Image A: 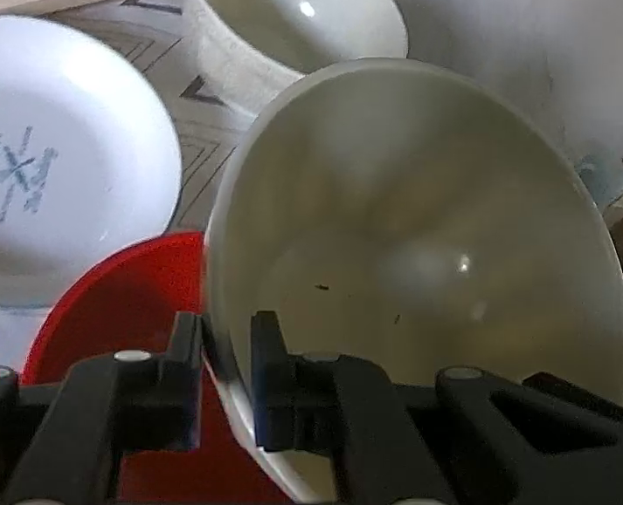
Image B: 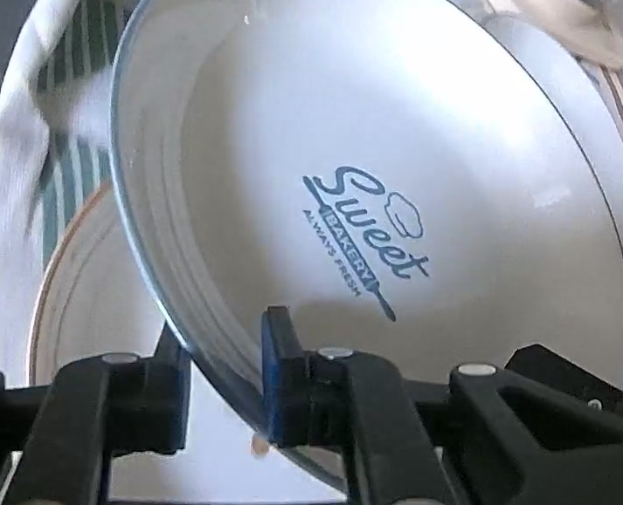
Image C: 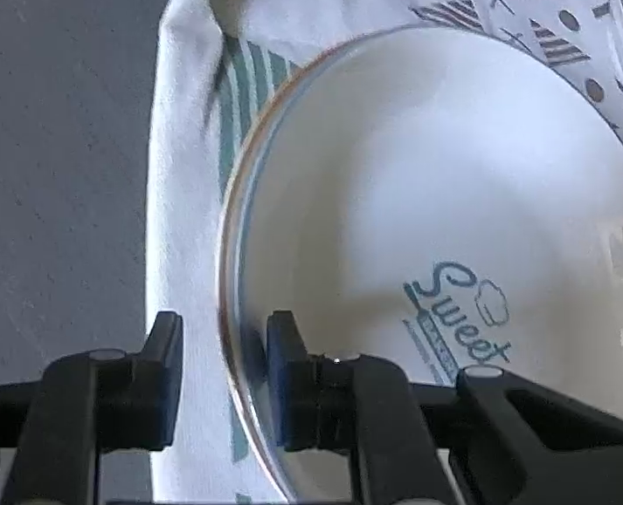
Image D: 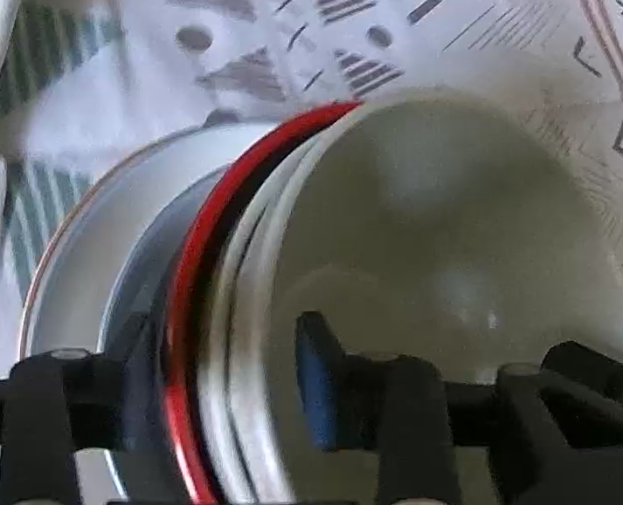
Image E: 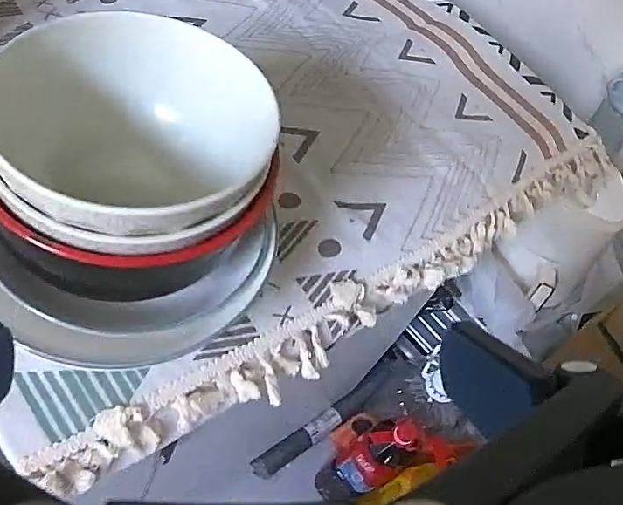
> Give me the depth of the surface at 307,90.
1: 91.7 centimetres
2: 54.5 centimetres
2
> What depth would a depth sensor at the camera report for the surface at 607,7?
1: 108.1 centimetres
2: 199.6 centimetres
1
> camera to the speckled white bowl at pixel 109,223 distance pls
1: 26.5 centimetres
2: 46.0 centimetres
1
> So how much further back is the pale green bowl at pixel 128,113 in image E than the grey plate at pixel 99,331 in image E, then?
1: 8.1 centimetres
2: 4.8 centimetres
2
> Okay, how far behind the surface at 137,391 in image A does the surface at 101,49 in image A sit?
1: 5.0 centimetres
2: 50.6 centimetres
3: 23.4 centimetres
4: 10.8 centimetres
3
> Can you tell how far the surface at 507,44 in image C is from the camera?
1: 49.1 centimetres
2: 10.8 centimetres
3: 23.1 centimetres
3
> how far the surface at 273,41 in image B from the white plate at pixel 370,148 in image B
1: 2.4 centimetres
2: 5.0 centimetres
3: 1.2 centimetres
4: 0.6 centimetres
2
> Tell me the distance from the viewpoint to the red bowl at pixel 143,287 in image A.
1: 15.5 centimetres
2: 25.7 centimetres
2
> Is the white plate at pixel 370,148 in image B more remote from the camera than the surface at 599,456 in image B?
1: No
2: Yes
2
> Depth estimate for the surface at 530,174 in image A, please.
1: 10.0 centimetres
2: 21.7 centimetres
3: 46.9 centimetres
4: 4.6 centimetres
2
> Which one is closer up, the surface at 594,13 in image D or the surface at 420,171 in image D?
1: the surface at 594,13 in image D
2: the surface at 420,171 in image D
2
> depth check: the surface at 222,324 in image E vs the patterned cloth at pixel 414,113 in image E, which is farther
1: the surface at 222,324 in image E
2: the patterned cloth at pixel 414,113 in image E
2
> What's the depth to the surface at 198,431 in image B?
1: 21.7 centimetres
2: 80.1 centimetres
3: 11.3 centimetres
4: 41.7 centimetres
1
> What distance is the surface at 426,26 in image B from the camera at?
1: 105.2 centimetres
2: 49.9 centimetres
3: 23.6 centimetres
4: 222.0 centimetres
3
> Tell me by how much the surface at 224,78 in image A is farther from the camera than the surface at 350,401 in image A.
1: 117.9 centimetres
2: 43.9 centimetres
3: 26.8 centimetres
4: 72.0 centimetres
3
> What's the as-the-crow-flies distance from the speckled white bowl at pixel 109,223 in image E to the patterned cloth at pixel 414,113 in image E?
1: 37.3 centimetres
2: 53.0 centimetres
1
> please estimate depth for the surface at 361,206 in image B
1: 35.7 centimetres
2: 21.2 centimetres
2
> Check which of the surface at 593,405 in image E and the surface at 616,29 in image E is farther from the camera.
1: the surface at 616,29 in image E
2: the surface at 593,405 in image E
1
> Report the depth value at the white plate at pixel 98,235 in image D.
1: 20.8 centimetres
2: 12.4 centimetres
1
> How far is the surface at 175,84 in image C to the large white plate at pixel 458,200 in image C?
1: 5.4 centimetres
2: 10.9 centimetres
2
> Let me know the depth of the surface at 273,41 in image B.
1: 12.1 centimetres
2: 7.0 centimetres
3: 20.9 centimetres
3
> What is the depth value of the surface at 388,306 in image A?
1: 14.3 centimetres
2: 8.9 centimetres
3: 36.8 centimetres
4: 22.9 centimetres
4
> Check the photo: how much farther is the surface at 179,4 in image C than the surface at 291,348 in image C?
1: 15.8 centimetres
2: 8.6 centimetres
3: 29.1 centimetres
2
